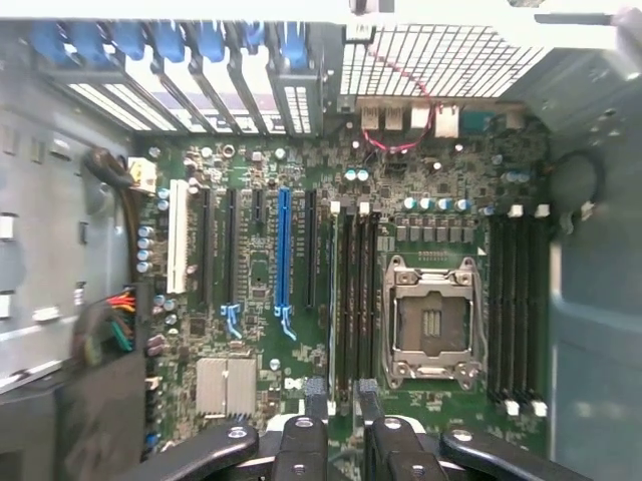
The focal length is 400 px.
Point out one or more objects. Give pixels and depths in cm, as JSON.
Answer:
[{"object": "processor socket", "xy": [430, 321], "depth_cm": 30.7}]

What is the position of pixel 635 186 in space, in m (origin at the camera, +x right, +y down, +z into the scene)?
(0.184, -0.034, 0.228)

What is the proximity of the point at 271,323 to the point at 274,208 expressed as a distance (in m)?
0.090

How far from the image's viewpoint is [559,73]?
21.9cm

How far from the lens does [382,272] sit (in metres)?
0.307

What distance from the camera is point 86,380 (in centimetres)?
21.8

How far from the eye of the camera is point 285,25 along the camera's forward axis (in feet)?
0.610

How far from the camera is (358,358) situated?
1.004ft

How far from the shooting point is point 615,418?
0.782 feet

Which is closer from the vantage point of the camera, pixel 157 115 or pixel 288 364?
pixel 157 115

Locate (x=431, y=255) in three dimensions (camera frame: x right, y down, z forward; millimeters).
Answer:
(88, 8, 310)

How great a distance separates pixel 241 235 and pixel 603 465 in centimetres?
29.0

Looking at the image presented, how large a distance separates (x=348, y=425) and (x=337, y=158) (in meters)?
0.210

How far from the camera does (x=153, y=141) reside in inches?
12.40

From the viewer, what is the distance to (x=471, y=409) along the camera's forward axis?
12.10 inches

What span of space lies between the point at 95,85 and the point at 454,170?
25.3 cm

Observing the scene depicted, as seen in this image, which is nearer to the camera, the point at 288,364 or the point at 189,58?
the point at 189,58

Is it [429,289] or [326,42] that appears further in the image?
[429,289]
